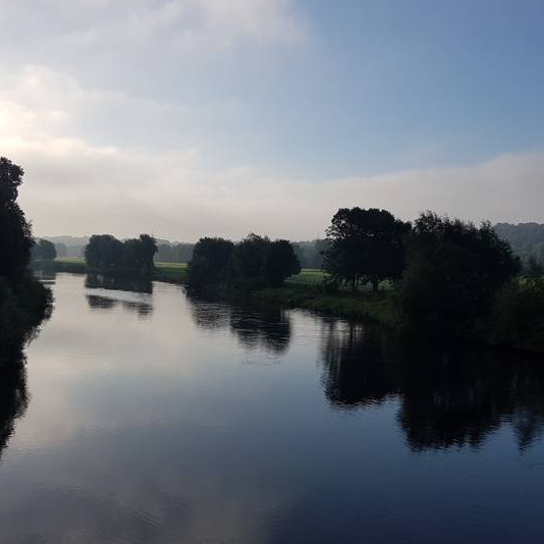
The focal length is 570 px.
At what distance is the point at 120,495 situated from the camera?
62.5 ft

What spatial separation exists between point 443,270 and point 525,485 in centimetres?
3975

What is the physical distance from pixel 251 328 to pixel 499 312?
82.1 feet

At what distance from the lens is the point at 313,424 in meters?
28.4

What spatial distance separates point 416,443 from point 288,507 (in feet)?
31.7

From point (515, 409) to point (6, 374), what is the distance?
102 ft

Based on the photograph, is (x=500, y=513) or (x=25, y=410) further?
(x=25, y=410)

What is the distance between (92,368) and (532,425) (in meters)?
27.7

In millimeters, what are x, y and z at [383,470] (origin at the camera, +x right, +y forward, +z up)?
(4464, 22626, -7942)

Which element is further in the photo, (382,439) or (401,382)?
(401,382)

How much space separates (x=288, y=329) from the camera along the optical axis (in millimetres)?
61820

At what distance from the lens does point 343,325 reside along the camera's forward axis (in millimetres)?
66784

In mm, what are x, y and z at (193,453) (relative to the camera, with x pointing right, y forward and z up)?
(-3299, 23405, -7605)

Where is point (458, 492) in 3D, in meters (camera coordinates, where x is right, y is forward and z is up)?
(6.86, 20.81, -8.11)

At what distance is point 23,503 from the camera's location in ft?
59.4

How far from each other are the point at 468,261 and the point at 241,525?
5014cm

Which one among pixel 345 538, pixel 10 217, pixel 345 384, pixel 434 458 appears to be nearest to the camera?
pixel 345 538

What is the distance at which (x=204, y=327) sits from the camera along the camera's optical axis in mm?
60701

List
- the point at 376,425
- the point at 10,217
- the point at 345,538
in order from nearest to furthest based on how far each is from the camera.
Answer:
the point at 345,538 → the point at 376,425 → the point at 10,217

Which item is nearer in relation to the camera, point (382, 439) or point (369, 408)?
point (382, 439)

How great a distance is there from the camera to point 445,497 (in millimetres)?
20279

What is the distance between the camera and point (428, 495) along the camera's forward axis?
20.4 metres

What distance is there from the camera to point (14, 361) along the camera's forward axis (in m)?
39.1
